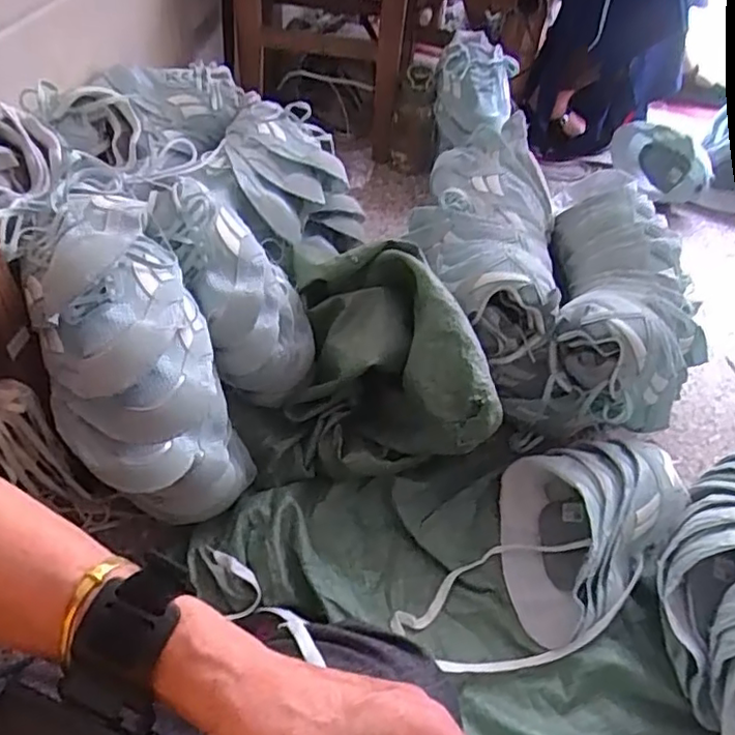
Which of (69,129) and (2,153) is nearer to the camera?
(2,153)

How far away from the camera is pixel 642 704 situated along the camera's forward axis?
744mm

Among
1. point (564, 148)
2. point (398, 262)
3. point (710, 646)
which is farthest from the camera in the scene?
point (564, 148)

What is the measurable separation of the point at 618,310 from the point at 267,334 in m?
0.439

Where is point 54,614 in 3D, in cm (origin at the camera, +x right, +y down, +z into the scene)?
(-13.1, 10.3, 26.9)

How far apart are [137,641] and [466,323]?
0.573 metres

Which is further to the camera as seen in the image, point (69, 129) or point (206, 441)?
point (69, 129)

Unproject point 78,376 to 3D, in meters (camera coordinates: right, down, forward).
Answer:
(-0.278, 0.008, 0.619)

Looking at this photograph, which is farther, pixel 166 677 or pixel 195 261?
pixel 195 261

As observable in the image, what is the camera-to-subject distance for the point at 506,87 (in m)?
1.348

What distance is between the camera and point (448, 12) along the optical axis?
1.869 metres

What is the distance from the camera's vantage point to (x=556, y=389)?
88.4 cm

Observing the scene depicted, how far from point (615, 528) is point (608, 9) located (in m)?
1.094

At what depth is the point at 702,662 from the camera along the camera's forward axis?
2.356 feet

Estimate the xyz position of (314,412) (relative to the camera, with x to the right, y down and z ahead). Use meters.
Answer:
(-0.074, 0.063, 0.899)

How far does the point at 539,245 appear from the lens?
2.963 feet

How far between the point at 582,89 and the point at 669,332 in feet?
3.074

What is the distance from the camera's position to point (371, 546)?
86.8cm

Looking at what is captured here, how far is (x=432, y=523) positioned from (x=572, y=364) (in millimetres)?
286

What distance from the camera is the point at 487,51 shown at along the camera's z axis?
1.354 meters

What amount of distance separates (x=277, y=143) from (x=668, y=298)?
620mm

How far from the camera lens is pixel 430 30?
6.370 ft

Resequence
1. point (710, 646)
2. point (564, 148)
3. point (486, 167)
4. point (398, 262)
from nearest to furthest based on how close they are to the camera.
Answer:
1. point (710, 646)
2. point (398, 262)
3. point (486, 167)
4. point (564, 148)
